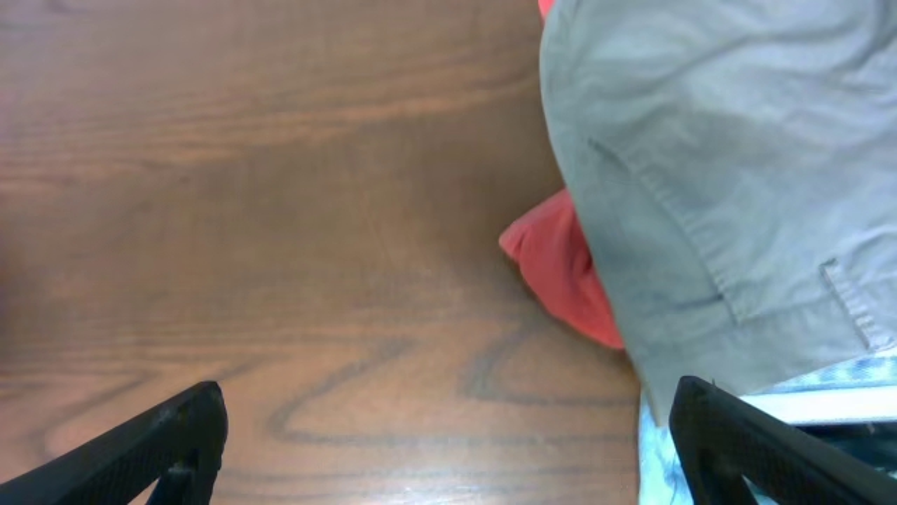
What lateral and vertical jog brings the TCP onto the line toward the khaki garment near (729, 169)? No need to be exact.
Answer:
right 17 cm / up 0 cm
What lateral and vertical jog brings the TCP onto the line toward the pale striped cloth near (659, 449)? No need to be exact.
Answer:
right 12 cm / down 14 cm
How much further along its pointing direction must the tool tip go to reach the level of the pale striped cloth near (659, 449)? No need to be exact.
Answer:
11 cm
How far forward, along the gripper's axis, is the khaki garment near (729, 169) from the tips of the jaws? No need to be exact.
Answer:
20 cm
